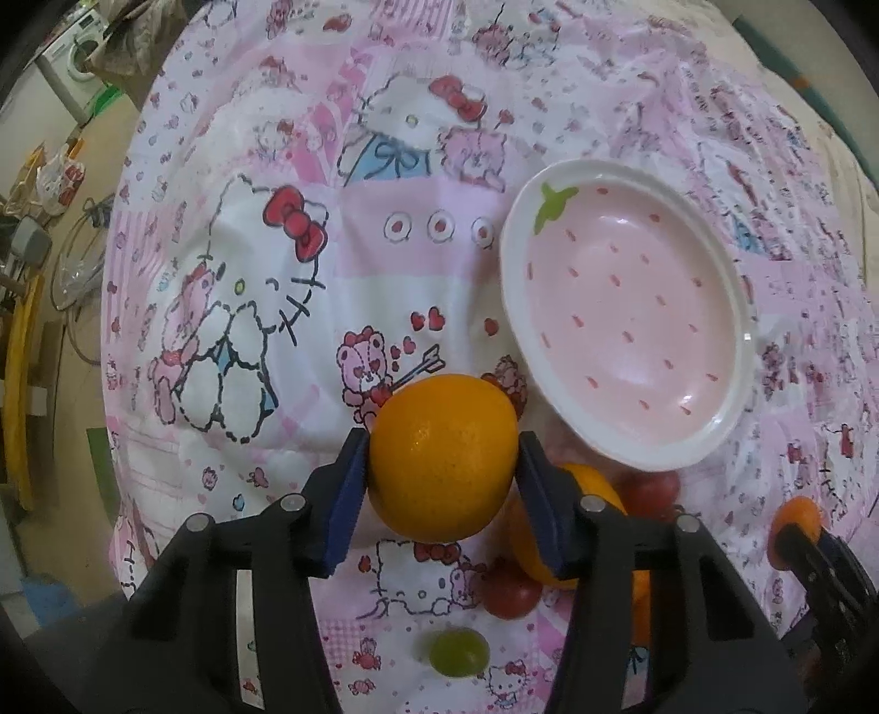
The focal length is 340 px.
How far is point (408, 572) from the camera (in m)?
0.139
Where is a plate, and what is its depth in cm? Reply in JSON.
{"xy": [627, 306], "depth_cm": 19.0}
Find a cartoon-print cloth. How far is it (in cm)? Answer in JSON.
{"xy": [324, 172], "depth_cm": 17.1}
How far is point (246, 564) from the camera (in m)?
0.060
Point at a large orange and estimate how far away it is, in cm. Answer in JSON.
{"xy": [444, 442], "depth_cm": 10.0}
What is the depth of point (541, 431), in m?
0.164
